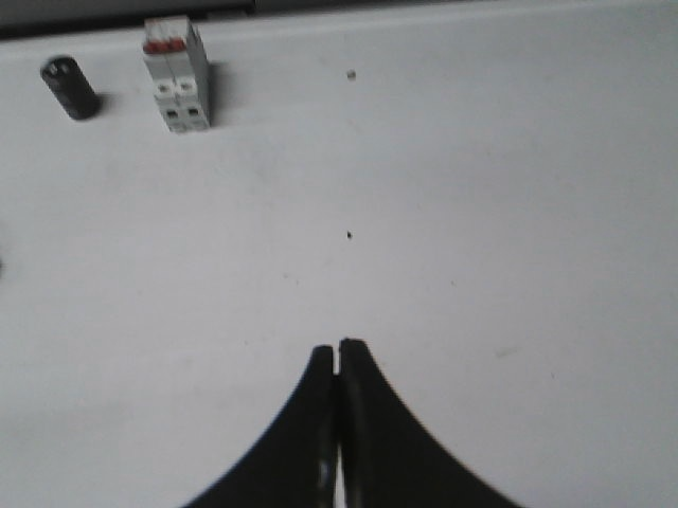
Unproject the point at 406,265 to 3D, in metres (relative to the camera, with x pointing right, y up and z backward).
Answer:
(0.053, -0.017, -0.390)

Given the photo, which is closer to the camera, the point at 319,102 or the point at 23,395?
the point at 23,395

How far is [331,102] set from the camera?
47.7 centimetres

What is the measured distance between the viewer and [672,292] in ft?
1.227

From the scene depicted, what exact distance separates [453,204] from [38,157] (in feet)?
1.164

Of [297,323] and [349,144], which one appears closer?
[297,323]

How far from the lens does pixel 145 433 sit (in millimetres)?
336

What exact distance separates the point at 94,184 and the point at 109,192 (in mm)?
16

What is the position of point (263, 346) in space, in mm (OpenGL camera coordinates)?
(-50, -73, -363)

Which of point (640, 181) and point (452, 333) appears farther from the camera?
point (640, 181)

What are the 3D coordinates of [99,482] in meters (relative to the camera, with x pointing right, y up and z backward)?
(-0.145, -0.148, -0.323)

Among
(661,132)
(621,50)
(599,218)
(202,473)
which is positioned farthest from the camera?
(621,50)

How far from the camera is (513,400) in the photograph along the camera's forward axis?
340 mm

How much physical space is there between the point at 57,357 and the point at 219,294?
0.381 ft

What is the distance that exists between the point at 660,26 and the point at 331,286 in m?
0.425

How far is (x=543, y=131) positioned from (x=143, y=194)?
34.3 cm

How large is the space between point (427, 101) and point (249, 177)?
0.578ft

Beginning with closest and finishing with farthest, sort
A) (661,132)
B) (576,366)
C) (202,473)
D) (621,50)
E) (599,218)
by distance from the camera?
(202,473)
(576,366)
(599,218)
(661,132)
(621,50)

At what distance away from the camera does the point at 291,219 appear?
0.415 meters

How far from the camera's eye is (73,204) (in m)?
0.428

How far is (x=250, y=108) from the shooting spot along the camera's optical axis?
47.6 centimetres

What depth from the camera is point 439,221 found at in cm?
40.9

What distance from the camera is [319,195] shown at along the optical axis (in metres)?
0.425
